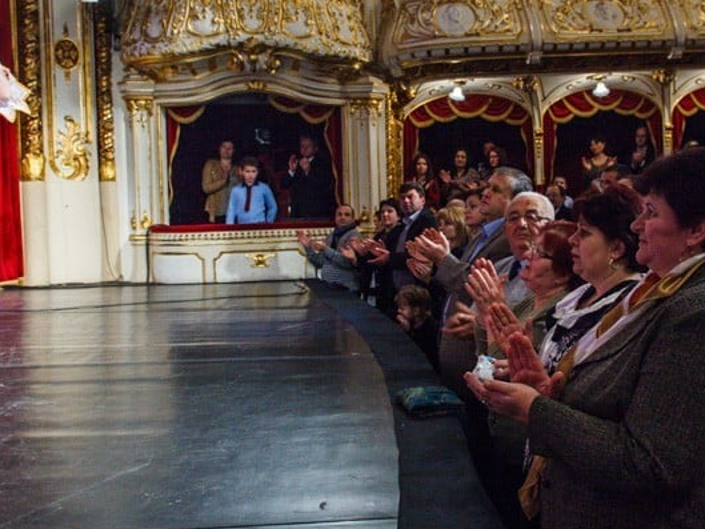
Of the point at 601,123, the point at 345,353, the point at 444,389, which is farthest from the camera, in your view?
the point at 601,123

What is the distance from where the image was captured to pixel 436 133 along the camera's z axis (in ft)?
38.9

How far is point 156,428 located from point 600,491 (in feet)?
6.38

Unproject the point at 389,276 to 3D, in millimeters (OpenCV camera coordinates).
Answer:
(258, 78, 5611)

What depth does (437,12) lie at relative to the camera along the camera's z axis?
392 inches

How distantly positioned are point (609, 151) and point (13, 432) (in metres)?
10.4

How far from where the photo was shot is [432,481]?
209 centimetres

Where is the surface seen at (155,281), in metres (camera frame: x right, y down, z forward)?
(-2.22, 0.19, 9.78)

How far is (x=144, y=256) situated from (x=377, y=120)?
3.20 m

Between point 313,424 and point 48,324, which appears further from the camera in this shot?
point 48,324

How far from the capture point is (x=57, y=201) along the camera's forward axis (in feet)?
32.0

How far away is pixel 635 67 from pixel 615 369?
10192 millimetres

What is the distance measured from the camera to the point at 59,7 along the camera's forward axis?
9592mm

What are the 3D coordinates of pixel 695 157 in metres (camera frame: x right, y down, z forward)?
(0.59, -0.18, 1.37)

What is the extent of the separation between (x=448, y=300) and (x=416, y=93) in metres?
8.00

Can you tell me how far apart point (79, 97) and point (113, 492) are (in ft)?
26.9

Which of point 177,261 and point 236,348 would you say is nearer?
point 236,348

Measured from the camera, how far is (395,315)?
5.25 m

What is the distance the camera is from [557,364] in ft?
5.72

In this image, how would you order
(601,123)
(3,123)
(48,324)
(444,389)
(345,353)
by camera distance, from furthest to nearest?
(601,123)
(3,123)
(48,324)
(345,353)
(444,389)

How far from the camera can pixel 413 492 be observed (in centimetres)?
203

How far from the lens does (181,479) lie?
2434mm
